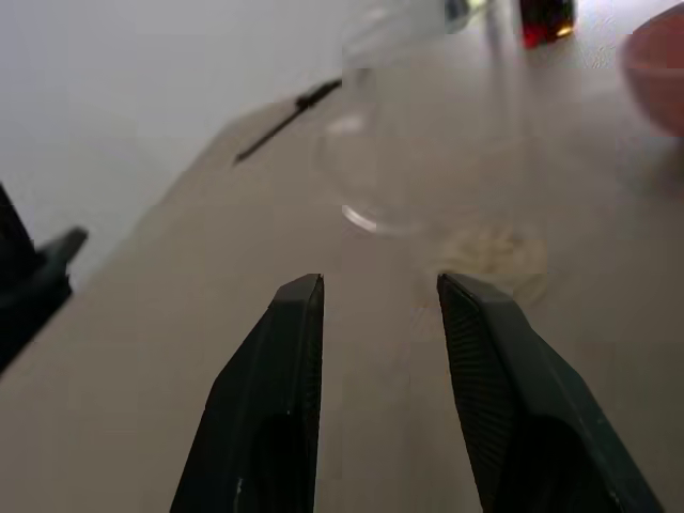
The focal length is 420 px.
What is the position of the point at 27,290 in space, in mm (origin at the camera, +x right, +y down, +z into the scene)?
(-613, 63, 797)

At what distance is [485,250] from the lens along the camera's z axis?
0.239 meters

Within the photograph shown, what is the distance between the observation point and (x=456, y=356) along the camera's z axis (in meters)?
0.088

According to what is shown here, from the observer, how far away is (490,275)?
0.221 m

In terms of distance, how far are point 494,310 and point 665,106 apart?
0.198 m

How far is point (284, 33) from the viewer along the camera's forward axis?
830 millimetres

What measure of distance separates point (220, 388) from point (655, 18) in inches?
12.37

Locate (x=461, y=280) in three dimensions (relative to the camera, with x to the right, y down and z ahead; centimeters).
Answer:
(2.6, 0.5, 9.2)

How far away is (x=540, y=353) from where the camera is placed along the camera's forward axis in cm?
6.5

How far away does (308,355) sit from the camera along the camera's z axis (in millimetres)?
67

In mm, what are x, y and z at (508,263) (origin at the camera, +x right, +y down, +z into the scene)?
(87, 3, 224)

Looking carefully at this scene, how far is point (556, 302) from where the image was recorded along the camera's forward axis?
19.2cm

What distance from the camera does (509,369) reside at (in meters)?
0.062

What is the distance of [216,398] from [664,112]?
9.54 inches

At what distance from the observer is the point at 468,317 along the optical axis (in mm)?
80

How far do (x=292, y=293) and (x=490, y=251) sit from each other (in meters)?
0.181
